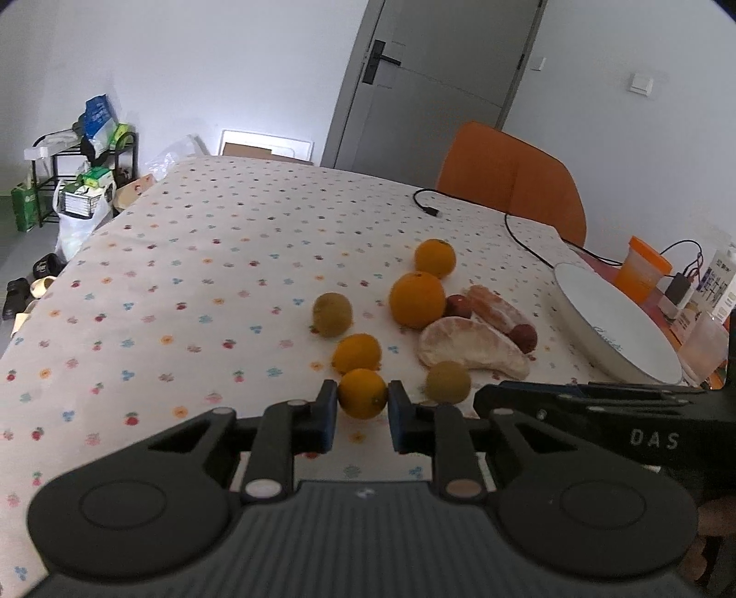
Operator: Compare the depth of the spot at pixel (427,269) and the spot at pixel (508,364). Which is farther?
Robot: The spot at pixel (427,269), it's more distant.
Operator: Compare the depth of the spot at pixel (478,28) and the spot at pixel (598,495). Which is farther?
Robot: The spot at pixel (478,28), it's more distant.
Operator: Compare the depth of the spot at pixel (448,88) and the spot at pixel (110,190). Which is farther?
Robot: The spot at pixel (448,88), it's more distant.
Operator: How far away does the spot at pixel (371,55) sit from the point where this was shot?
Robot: Its depth is about 1296 mm.
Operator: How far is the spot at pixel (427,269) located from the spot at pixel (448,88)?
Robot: 1603 mm or so.
